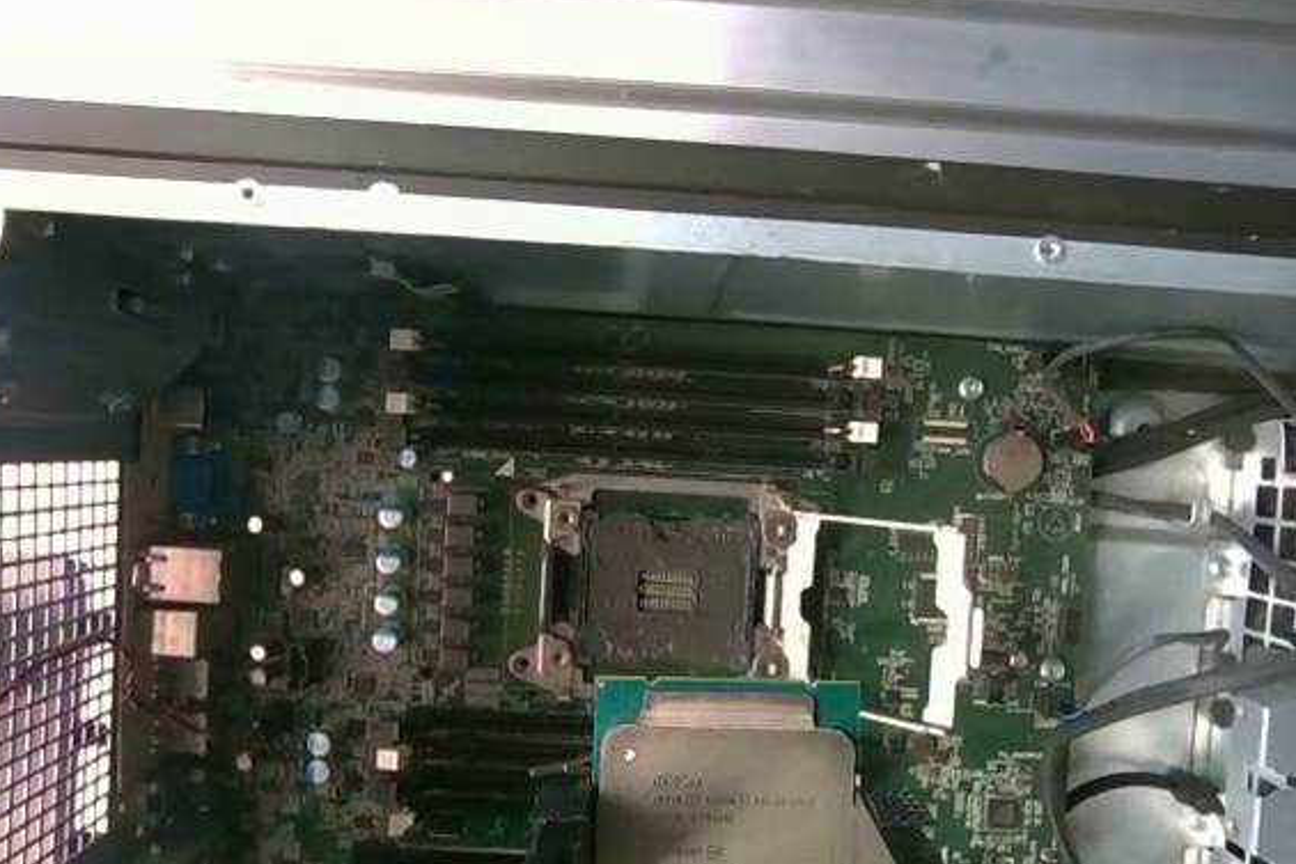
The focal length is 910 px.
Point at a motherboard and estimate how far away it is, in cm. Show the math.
Position in the image: (501, 507)
Edges: (247, 600), (1079, 567)
Apparent size = sqrt((1079 - 247)^2 + (600 - 567)^2) = 833 px
Actual size ≈ 28.4 cm
Depth = focal length * actual size / apparent size = 910 * 28.4 / 833 = 31.0 cm
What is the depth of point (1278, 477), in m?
0.308
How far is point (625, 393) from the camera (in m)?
0.304
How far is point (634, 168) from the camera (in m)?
0.154
